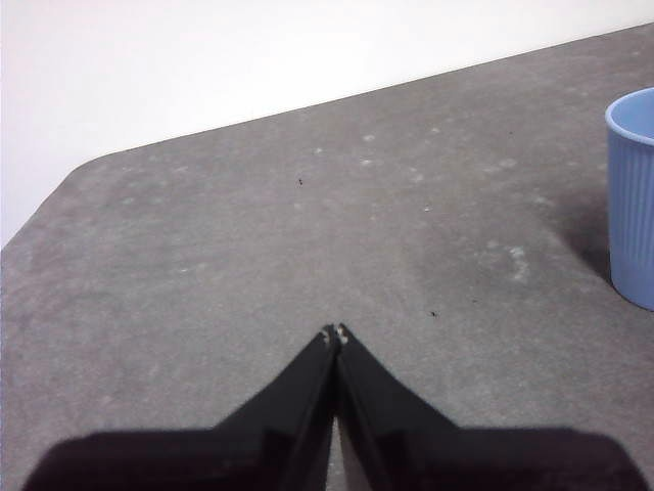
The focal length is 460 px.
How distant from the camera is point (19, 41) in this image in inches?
25.27

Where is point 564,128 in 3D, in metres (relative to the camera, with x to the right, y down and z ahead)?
(0.240, -0.123, 0.487)

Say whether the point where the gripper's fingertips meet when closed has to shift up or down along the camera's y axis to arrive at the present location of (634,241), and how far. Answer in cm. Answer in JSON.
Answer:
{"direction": "up", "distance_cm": 2.9}

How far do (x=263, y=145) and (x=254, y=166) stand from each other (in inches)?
2.63

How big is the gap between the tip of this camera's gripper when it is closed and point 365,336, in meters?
0.17

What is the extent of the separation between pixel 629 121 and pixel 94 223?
509mm

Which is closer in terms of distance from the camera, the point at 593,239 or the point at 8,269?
the point at 593,239

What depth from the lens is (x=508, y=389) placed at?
24.3cm

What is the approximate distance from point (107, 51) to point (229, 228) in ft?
1.33

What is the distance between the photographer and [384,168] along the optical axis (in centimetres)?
49.4

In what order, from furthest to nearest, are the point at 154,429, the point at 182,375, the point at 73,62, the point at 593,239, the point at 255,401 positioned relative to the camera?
1. the point at 73,62
2. the point at 593,239
3. the point at 182,375
4. the point at 154,429
5. the point at 255,401

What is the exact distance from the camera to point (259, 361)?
0.29m

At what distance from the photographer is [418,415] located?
82 millimetres

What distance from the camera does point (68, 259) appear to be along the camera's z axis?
18.29 inches

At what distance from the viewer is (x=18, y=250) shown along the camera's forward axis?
0.51 meters

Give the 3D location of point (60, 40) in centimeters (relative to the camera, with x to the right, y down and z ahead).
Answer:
(-38.3, -28.7, 65.0)

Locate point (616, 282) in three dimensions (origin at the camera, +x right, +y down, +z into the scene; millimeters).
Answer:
(170, 22, 281)

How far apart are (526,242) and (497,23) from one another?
53.0cm

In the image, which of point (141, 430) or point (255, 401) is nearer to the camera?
point (255, 401)

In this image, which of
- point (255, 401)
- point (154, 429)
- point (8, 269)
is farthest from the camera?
point (8, 269)

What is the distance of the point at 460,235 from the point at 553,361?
0.13 metres

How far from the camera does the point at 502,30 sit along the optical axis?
733mm

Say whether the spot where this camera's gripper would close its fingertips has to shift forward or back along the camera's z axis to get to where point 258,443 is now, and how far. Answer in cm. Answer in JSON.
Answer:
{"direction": "back", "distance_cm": 7.8}

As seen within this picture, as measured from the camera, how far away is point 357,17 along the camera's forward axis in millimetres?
692

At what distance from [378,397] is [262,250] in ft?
1.07

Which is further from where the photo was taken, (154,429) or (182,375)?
(182,375)

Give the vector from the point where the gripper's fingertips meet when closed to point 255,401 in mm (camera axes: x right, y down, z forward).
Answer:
(-15, 2, -45)
